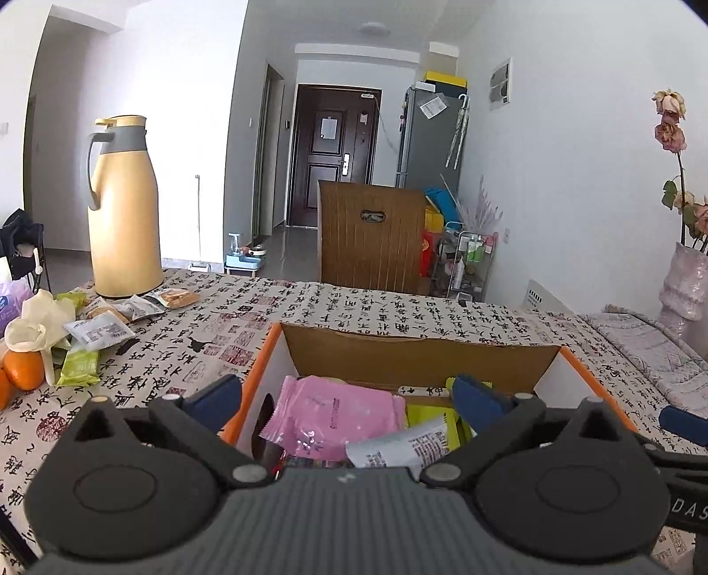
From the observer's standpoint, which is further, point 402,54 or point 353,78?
point 353,78

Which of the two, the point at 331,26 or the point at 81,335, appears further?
the point at 331,26

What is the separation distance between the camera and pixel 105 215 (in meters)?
0.418

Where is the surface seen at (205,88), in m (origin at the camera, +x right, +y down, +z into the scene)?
(-1.154, -1.680, 2.108)

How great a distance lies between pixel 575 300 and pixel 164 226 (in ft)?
9.768

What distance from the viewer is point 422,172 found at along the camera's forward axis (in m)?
2.783

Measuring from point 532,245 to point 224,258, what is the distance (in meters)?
2.331

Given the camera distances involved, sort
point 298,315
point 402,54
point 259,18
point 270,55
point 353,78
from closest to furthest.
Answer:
point 298,315, point 259,18, point 270,55, point 402,54, point 353,78

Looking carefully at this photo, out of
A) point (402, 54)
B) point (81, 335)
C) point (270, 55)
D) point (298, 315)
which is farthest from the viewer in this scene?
point (402, 54)

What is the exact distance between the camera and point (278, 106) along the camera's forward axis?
344.1 cm

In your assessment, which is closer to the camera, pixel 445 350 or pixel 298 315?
pixel 445 350

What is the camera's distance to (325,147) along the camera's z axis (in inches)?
169.44

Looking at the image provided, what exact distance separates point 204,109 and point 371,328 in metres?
2.591

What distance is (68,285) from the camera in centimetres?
209.1

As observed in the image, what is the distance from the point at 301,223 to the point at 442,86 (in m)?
2.733

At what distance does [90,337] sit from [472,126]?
291.0cm

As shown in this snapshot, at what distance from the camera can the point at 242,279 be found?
612mm

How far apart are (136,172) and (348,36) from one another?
407.4 cm

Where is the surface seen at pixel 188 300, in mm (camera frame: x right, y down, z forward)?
(-253, 7, 483)

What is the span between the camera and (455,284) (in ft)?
6.650

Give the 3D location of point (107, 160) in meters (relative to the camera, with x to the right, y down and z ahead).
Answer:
(-0.387, -0.219, 0.395)

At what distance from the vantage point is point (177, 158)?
2327 mm

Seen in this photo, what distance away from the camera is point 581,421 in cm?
6.9
